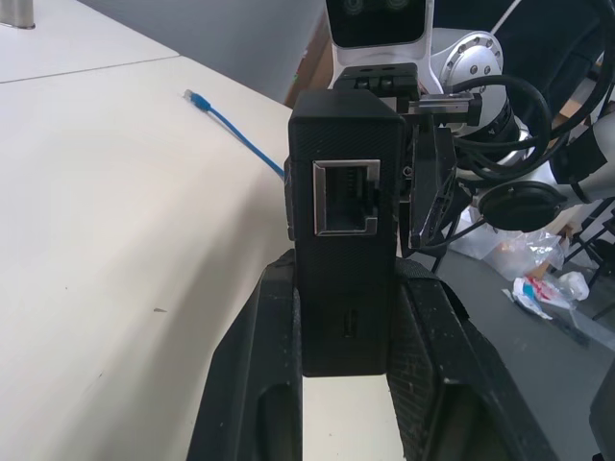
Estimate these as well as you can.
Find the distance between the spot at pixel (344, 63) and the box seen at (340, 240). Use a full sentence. Taking depth into account, the spot at pixel (344, 63) and the box seen at (340, 240) are 13.3 cm apart.
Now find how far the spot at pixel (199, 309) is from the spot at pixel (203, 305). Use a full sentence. The straight-line distance between the spot at pixel (203, 305) and the spot at pixel (199, 309) is 0.4 cm.
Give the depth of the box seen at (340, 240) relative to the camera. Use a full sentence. The distance from the camera to the box seen at (340, 240) is 7.8 cm.
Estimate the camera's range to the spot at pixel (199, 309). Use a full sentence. The depth at the spot at pixel (199, 309) is 22.5 cm.
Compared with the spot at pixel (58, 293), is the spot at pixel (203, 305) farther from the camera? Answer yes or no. Yes
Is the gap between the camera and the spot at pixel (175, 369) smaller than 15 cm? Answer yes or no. No
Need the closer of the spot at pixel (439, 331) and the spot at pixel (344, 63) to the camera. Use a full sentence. The nearer to the camera, of the spot at pixel (439, 331) and the spot at pixel (344, 63), is the spot at pixel (439, 331).
